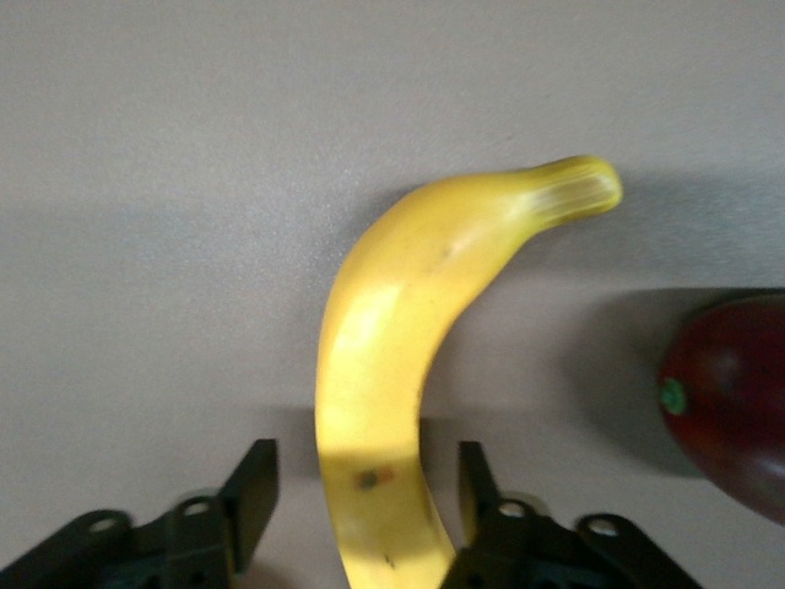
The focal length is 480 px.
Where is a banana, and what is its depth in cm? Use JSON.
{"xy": [437, 248], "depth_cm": 13.1}
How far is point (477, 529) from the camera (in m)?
0.113
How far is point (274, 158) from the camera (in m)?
0.166
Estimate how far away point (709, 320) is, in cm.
12.6
